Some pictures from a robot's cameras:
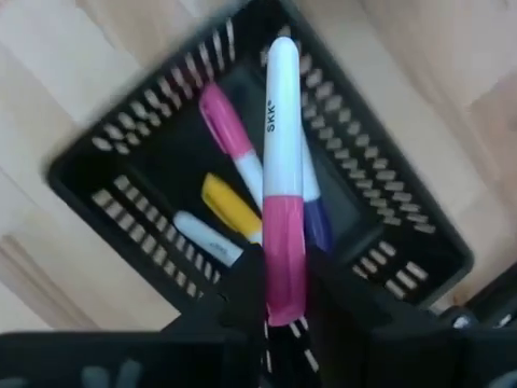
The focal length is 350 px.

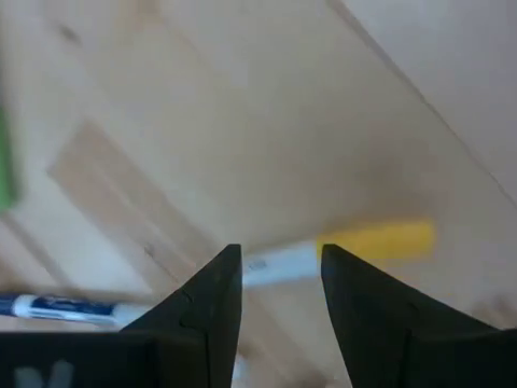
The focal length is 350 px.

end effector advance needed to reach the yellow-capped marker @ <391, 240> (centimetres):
1.0
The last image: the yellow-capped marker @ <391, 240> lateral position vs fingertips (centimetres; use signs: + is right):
3.8
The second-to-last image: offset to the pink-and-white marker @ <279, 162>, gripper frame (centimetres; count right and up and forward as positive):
-0.2, 2.9, 0.5
